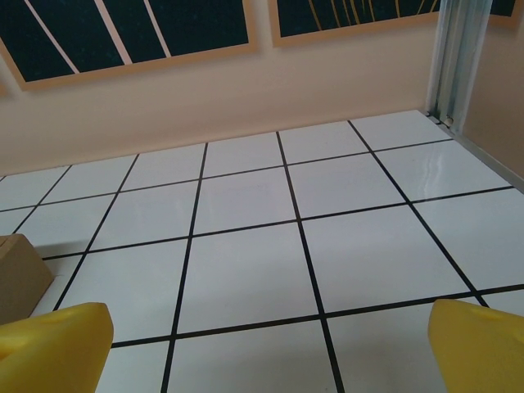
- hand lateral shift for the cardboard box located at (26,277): left 18.3 centimeters
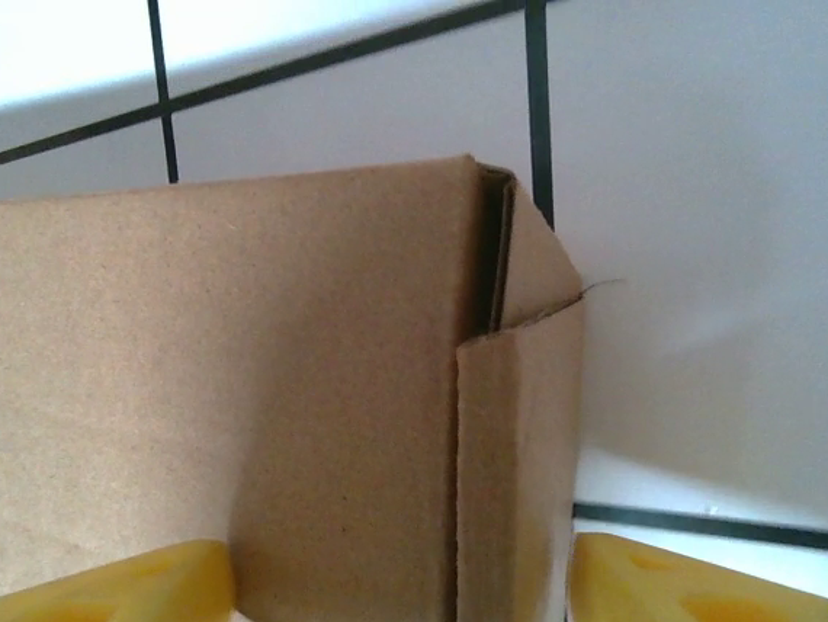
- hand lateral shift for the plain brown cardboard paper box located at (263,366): left 2.1 centimeters
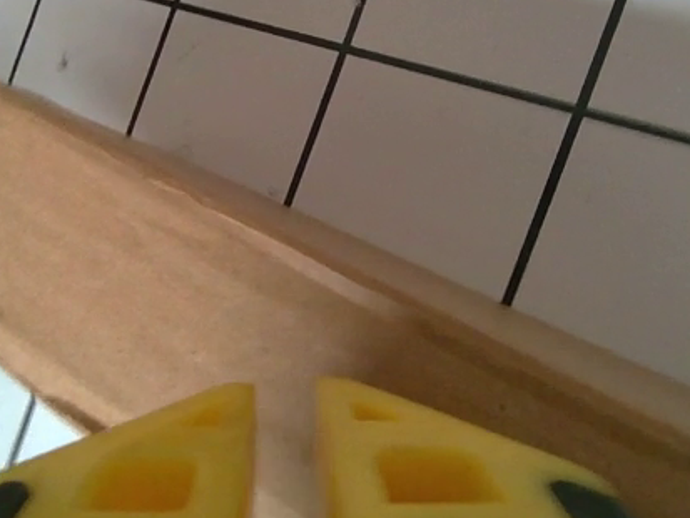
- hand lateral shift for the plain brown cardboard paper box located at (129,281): left 2.9 centimeters
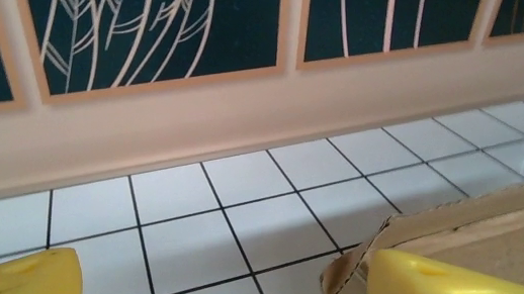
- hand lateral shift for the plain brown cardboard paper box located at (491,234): right 15.9 centimeters
